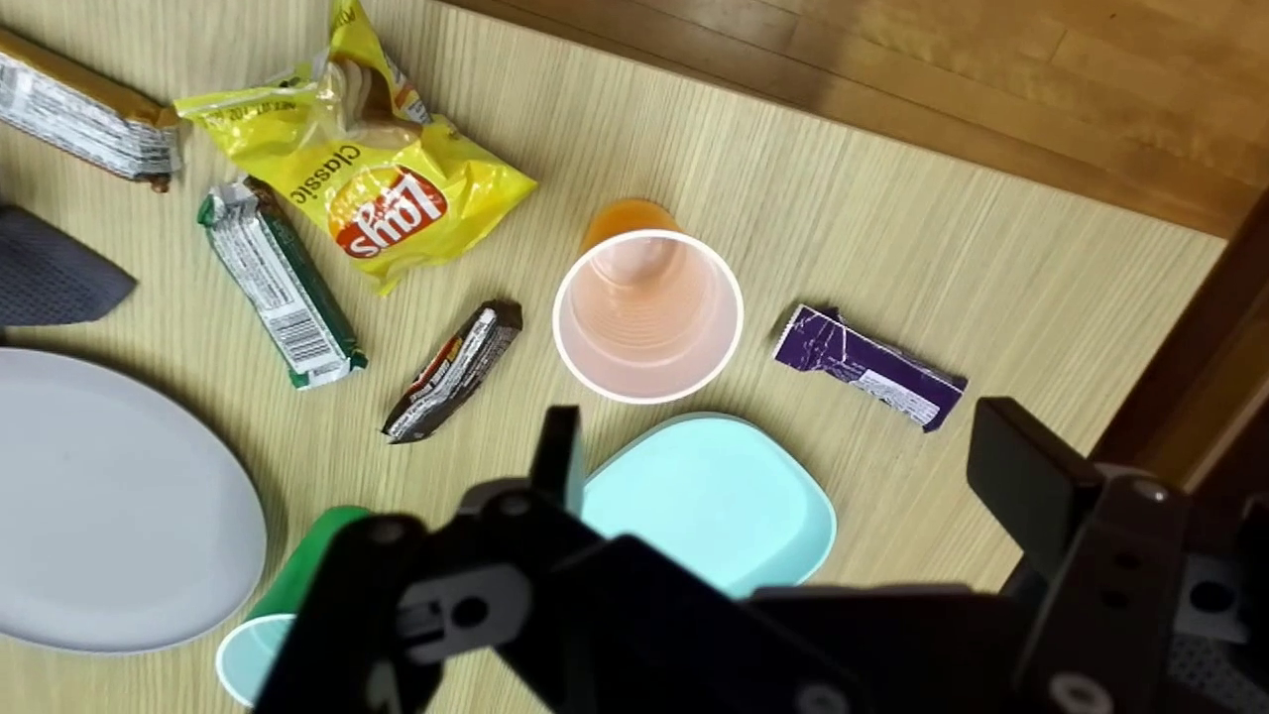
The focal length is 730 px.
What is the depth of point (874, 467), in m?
0.540
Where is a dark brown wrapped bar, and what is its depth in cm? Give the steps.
Pixel: (455, 372)
Edges: (435, 358), (475, 391)
Apparent size = √((475 - 435)² + (391 - 358)²) = 52 px
Physical size ≈ 3.2 cm
Distance from the camera = focal length × physical size / apparent size = 730 × 3.2 / 52 = 44.9 cm
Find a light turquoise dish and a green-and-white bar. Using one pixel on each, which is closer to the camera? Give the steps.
Light turquoise dish: at (709, 496), depth ≈ 54.2 cm
Green-and-white bar: at (283, 283), depth ≈ 42.2 cm
Comparison: 42.2 < 54.2
Answer: green-and-white bar
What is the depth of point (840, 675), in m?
0.073
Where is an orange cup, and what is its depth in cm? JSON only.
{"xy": [648, 317], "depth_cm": 42.6}
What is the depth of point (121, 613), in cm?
55.2
